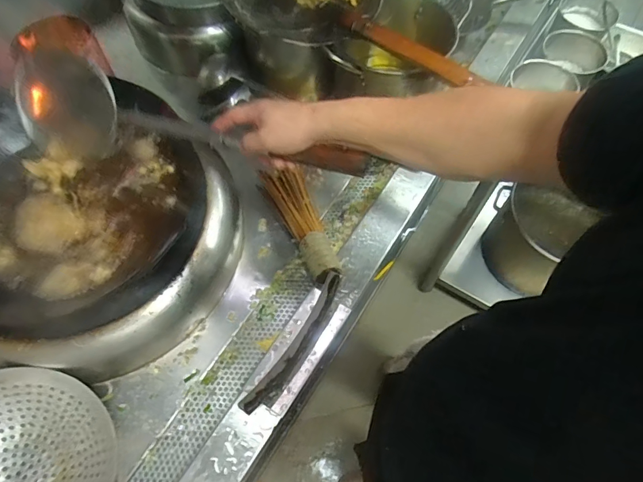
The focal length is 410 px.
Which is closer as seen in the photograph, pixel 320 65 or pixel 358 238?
pixel 358 238

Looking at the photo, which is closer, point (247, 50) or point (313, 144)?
point (313, 144)

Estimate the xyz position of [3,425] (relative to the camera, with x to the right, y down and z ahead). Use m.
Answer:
(-0.484, 0.282, 0.623)

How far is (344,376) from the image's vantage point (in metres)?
1.436

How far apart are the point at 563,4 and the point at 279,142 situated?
825mm

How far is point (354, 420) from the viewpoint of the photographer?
1.432 metres

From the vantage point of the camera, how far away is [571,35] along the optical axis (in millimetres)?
835

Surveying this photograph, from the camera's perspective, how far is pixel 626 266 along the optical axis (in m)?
0.367

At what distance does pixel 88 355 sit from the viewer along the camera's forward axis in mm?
646

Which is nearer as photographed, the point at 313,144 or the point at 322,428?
the point at 313,144

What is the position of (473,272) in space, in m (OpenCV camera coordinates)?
(0.586, 0.121, 1.582)

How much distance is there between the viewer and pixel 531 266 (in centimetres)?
135.6

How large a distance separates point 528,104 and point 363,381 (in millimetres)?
1224

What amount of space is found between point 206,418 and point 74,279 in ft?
0.989

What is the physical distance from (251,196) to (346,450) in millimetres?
991

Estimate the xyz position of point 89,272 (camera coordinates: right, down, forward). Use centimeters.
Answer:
(-35.1, 4.7, 61.9)

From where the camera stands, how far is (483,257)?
1525 mm

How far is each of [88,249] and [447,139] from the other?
0.559 meters

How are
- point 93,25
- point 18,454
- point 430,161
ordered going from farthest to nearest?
point 93,25, point 18,454, point 430,161

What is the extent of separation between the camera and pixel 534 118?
15.66 inches

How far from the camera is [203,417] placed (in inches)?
26.50

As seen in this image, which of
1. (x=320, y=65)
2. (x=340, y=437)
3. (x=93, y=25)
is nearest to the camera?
(x=320, y=65)

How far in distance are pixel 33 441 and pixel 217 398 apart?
279mm
